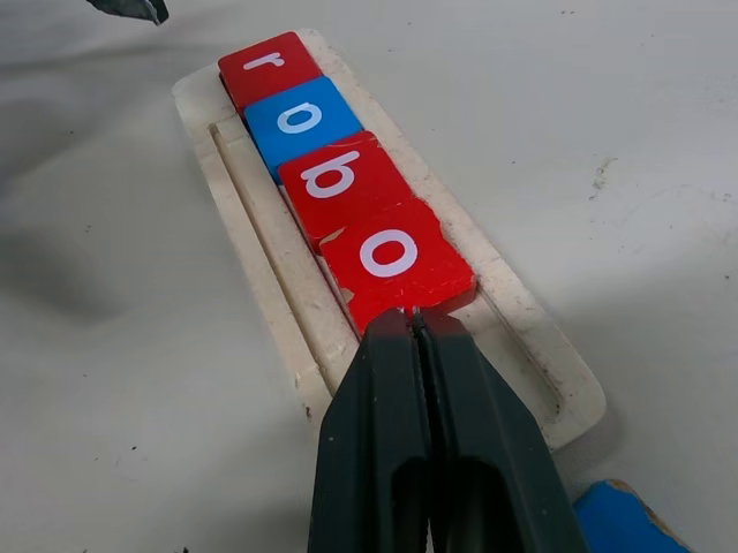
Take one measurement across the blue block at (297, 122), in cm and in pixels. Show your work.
Physical size ≈ 3.0 cm
Endpoints: (258, 147), (340, 96)
Apparent size = √((340 - 258)² + (147 - 96)²) = 97 px
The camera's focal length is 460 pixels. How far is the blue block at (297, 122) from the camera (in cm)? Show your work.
Distance = focal length × physical size / apparent size = 460 × 3.0 / 97 = 14.2 cm
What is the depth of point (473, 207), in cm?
12.7
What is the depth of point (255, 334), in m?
0.117
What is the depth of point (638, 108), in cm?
13.6
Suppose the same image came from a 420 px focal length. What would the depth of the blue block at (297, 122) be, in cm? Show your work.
Distance = focal length × physical size / apparent size = 420 × 3.0 / 97 = 13.0 cm
